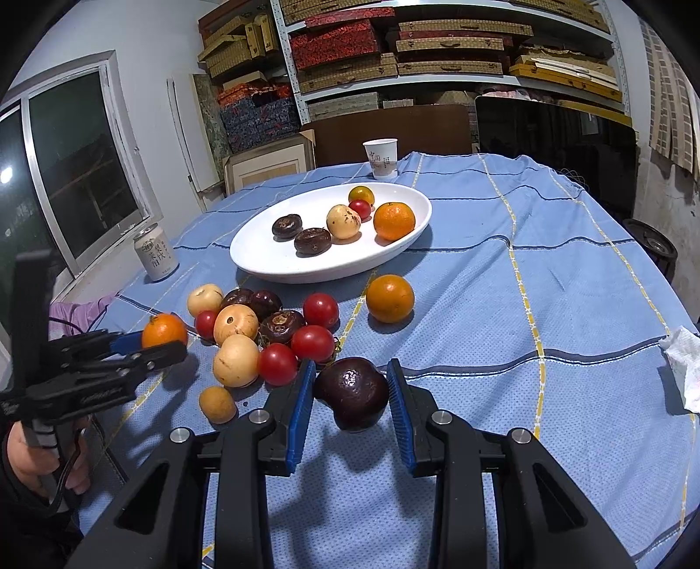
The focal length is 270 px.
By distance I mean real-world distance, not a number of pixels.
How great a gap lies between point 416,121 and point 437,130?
109 mm

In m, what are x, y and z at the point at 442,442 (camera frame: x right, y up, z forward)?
(0.026, -0.041, 0.067)

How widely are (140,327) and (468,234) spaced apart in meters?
0.45

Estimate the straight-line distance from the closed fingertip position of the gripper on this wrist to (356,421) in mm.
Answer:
30

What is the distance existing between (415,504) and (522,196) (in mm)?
409

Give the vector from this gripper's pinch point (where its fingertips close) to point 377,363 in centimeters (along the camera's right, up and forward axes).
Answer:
(1.7, -0.9, 5.6)

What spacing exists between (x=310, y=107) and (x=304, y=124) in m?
0.11

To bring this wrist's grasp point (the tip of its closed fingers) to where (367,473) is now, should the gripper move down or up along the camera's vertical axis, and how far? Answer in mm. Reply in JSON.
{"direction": "down", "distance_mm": 59}

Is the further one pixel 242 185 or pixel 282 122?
pixel 242 185

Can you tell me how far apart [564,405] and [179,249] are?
62.6 centimetres

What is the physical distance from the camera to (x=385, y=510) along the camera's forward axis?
10.6cm

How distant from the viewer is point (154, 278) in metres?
0.38

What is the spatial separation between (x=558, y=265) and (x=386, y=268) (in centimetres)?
18.7

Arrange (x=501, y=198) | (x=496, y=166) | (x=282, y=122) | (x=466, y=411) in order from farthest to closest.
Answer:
(x=282, y=122) → (x=496, y=166) → (x=501, y=198) → (x=466, y=411)

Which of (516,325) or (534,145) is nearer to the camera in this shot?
(516,325)

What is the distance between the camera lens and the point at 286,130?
4.453ft

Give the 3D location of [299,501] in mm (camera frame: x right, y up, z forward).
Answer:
(-29, -112, 116)

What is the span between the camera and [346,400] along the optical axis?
0.338 feet

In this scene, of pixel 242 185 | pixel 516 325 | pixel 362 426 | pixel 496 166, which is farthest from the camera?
pixel 242 185

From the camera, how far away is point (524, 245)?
26.0 cm

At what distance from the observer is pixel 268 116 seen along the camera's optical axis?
4.318ft

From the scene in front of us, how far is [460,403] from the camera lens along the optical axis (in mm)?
148

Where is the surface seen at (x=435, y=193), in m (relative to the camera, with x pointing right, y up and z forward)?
(0.141, 0.178, 0.419)

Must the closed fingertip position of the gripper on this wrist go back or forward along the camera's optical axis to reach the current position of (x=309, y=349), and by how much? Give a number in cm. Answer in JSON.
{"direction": "forward", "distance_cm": 5.2}

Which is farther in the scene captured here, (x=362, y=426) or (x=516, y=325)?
(x=516, y=325)

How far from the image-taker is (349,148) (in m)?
1.26

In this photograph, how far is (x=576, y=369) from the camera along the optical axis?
0.437 ft
